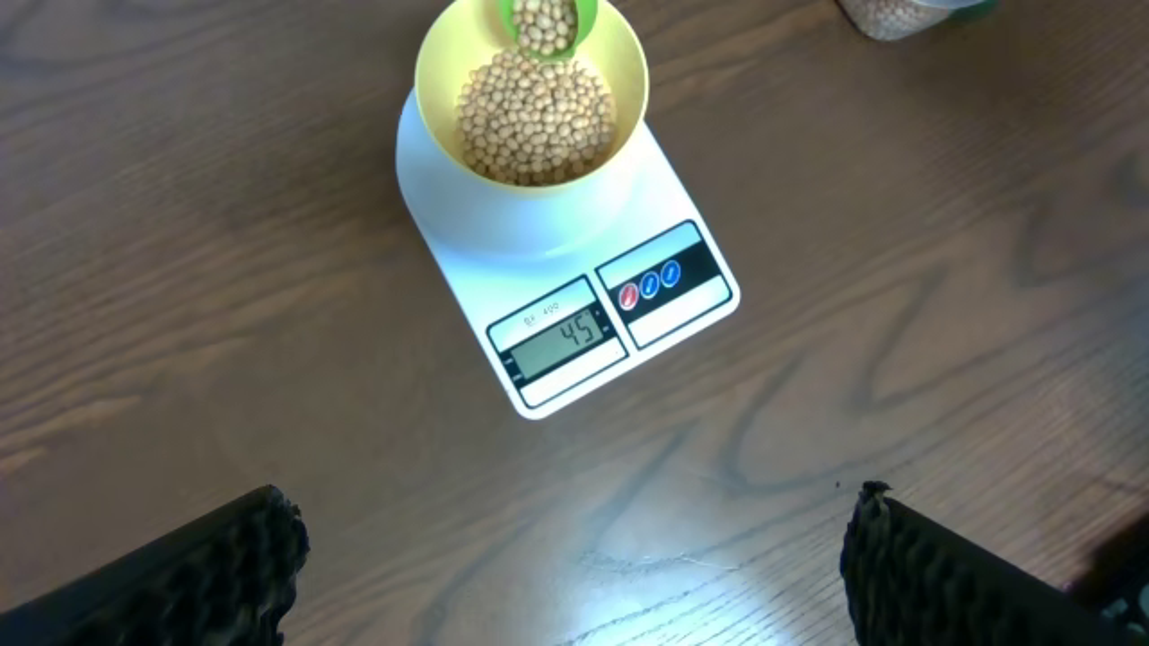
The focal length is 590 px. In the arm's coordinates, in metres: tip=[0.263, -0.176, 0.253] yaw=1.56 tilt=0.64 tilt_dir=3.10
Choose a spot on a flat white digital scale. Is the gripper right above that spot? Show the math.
Flat white digital scale: pixel (674, 332)
Where the gripper would land: (564, 458)
Offset right in the image ~ 0.063 m
Offset up in the image ~ 0.075 m
Image right, in the arm's axes = (cos(yaw), sin(yaw)) = (cos(1.56), sin(1.56)) = (0.011, 1.000)
Image up, in the arm's axes = (-sin(yaw), cos(yaw)) = (-1.000, 0.011)
Move = offset right * image right + offset up * image up = 0.063 * (0.011, 1.000) + 0.075 * (-1.000, 0.011) = (-0.074, 0.064) m
Target = tip + move = (0.263, -0.176) + (-0.074, 0.064) = (0.189, -0.112) m
Distance to move = sqrt((-0.074)**2 + 0.064**2) = 0.098 m
Lined up (within 0.02 m)? 0.098 >= 0.02, so no
